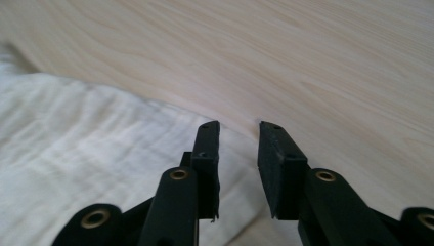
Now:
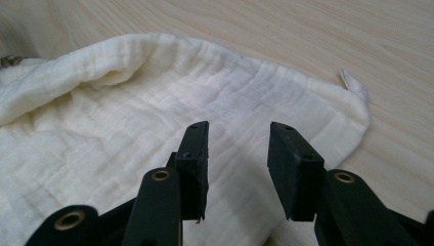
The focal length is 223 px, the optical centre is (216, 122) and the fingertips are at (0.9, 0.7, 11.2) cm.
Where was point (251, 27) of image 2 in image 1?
[173, 65]
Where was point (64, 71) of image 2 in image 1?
out of view
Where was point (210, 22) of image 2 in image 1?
[133, 62]
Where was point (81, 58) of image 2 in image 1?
out of view
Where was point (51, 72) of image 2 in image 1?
out of view
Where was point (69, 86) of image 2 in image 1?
out of view
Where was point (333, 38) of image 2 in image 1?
[254, 76]
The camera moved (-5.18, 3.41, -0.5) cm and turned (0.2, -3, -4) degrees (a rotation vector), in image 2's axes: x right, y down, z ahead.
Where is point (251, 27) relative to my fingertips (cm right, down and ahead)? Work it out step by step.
Match in image 1: (173, 65)
Lens distortion: small
With the camera's turn undone = (173, 65) rotated by (-0.2, 3, 4) degrees = (189, 64)
Shift in x = 189 - 251 = -62 px
Pixels from centre = 189 - 216 = -27 px
Depth = (focal length * move right - pixels from centre * move ahead) / shift = (223 * (-5.18) - (-27) * (-0.5)) / (-62) = (-1155.14 - 13.5) / (-62) = -1168.64 / (-62) = 18.8 cm
Right of the camera = (x - centre x) * depth / focal length = (251 - 216) * 18.8 / 223 = 3.0 cm
Down from the camera = (y - centre y) * depth / focal length = (27 - 122) * 18.8 / 223 = -8.0 cm
Offset = (right, down, depth) - fingertips = (3.0, -8.0, 18.8) - (0.9, 0.7, 11.2) = (2.1, -8.7, 7.6) cm
Between the fingers? no
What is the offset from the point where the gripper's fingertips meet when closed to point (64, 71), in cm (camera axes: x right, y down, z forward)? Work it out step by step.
Match in image 1: out of view, so can't triangulate
Depth by eye ≈ 14.9 cm
Right of the camera = (x - centre x) * depth / focal length = (64 - 216) * 14.9 / 223 = -10.2 cm
Down from the camera = (y - centre y) * depth / focal length = (71 - 122) * 14.9 / 223 = -3.4 cm
Offset = (right, down, depth) - fingertips = (-10.2, -3.4, 14.9) - (0.9, 0.7, 11.2) = (-11.1, -4.1, 3.7) cm
Between the fingers? no
